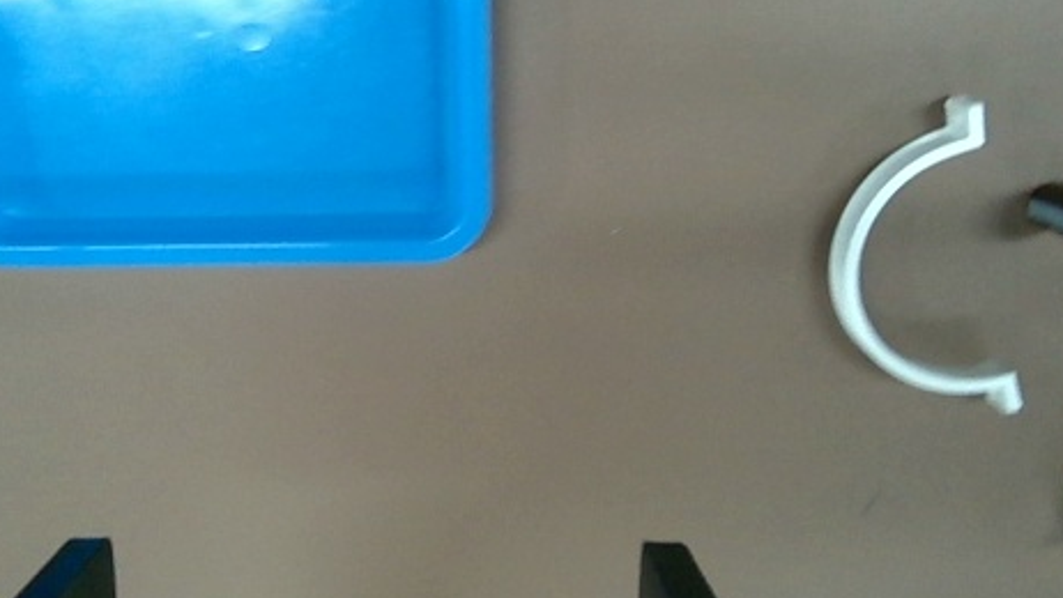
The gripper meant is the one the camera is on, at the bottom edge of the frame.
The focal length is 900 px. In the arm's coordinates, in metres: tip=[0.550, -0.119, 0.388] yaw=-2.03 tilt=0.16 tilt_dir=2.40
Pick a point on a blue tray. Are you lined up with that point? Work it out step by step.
Blue tray: at (199, 3)
Going straight down, the gripper lands at: (443, 205)
Error right in the picture ~ -0.140 m
Error up in the picture ~ 0.120 m
Picture right, in the arm's axes = (cos(yaw), sin(yaw)) = (cos(-2.03), sin(-2.03)) = (-0.443, -0.896)
Picture up, in the arm's axes = (-sin(yaw), cos(yaw)) = (0.896, -0.443)
Move = error right * picture right + error up * picture up = -0.140 * (-0.443, -0.896) + 0.120 * (0.896, -0.443) = (0.170, 0.072) m
New position = tip + move = (0.550, -0.119) + (0.170, 0.072) = (0.720, -0.047) m
Length of the move = sqrt(0.170**2 + 0.072**2) = 0.185 m
Lined up (within 0.02 m)? 0.185 >= 0.02, so no
